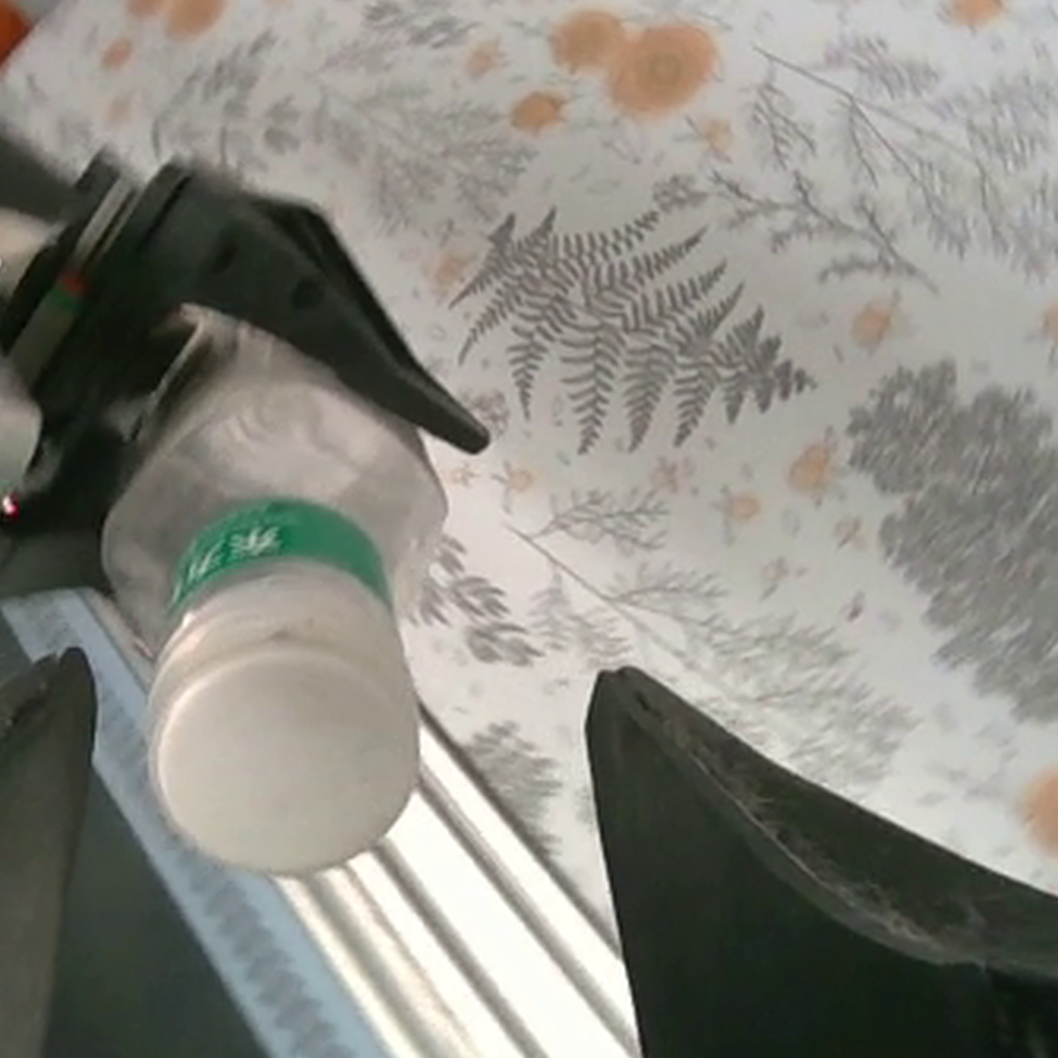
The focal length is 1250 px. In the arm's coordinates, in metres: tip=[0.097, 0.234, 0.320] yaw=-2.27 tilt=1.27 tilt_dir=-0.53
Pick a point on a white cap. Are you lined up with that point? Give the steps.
White cap: at (276, 750)
Spot straight below the gripper: (802, 880)
Offset right in the picture ≈ -0.020 m
Offset up in the picture ≈ -0.003 m
Picture right, in the arm's axes = (cos(yaw), sin(yaw)) = (cos(-2.27), sin(-2.27)) = (-0.644, -0.765)
Picture up, in the arm's axes = (-sin(yaw), cos(yaw)) = (0.765, -0.644)
Move = offset right * picture right + offset up * picture up = -0.020 * (-0.644, -0.765) + (-0.003) * (0.765, -0.644) = (0.011, 0.017) m
New position = tip + move = (0.097, 0.234) + (0.011, 0.017) = (0.108, 0.251) m
Length of the move = sqrt(0.011^2 + 0.017^2) = 0.02025 m
Lined up (within 0.02 m)? 0.02025 >= 0.02, so no
